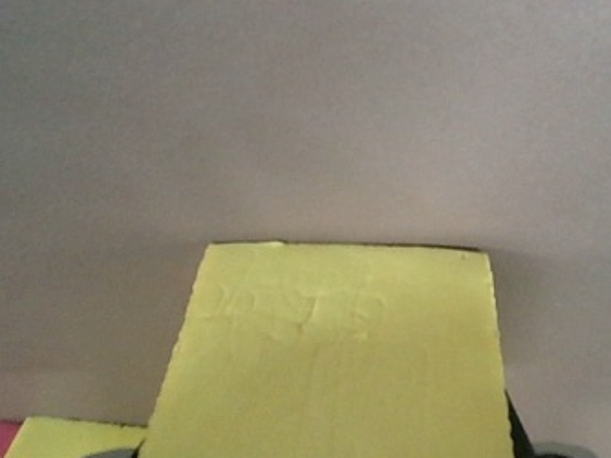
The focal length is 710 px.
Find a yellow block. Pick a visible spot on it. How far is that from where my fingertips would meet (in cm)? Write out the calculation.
Where the fingertips would meet: at (345, 398), depth ≈ 16.4 cm
Yellow block: at (328, 429), depth ≈ 11.1 cm
Ahead = object depth - fingertip depth = 11.1 - 16.4 = -5.3 cm
Right of the fingertips ≈ 0.1 cm
Down from the fingertips ≈ -1.4 cm
Distance = sqrt(ahead^2 + right^2 + down^2) = sqrt((-5.3)^2 + 0.1^2 + (-1.4)^2) = 5.5 cm
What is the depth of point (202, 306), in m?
0.13
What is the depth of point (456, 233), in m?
0.16
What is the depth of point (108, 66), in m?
0.14
